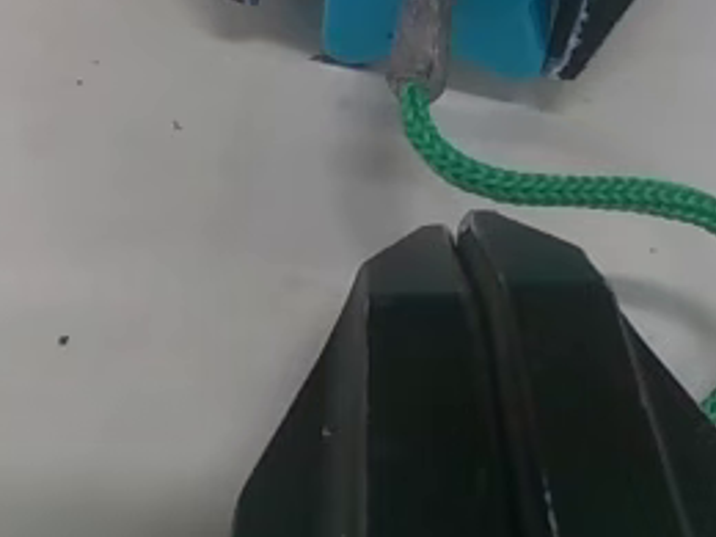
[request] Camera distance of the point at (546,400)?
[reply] roughly 6.6 cm
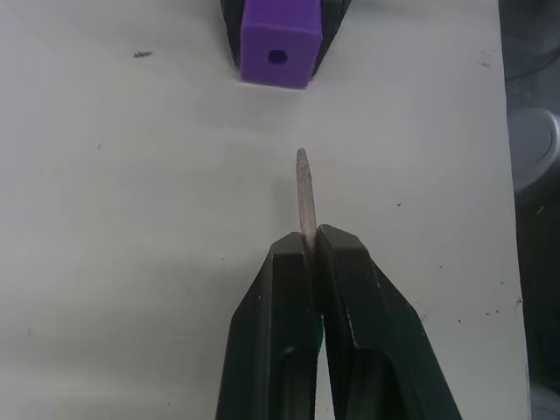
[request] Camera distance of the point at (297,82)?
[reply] roughly 14.6 cm
